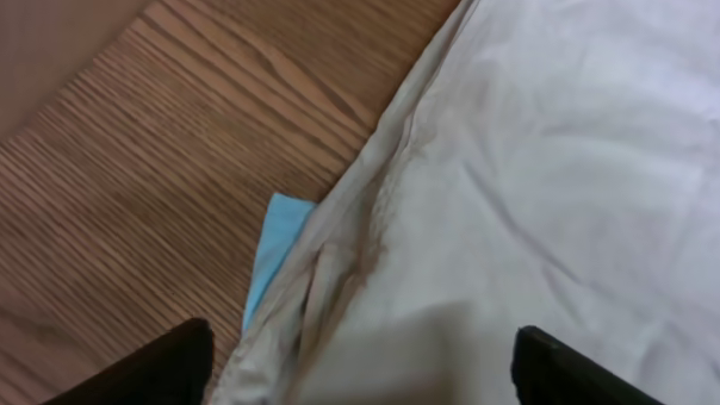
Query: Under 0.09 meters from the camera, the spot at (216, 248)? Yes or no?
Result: No.
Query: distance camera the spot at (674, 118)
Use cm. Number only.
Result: 16.3
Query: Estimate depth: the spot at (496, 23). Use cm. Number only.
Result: 16.8
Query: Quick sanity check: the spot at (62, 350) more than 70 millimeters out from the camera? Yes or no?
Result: Yes.
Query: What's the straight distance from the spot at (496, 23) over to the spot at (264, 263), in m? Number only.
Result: 0.146
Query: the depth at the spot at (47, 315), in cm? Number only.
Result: 16.7
